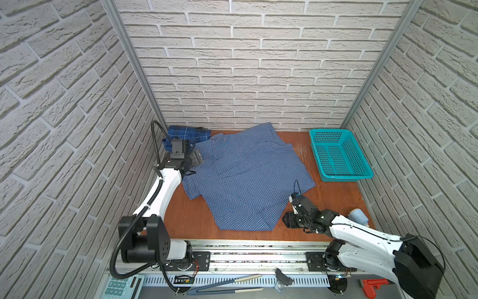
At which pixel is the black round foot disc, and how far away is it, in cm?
(337, 285), 71.7 cm
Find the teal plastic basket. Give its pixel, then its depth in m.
(338, 157), 1.127 m
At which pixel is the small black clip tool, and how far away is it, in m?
(287, 281), 0.705 m
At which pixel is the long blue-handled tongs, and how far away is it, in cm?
(195, 292), 67.7 cm
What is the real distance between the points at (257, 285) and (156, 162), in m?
0.872
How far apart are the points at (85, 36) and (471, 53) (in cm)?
122.9
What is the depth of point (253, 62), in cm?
91.7
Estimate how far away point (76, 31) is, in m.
0.583
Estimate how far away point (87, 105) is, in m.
0.622
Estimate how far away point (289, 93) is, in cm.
106.3
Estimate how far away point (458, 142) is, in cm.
57.1
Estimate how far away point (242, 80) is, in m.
0.996
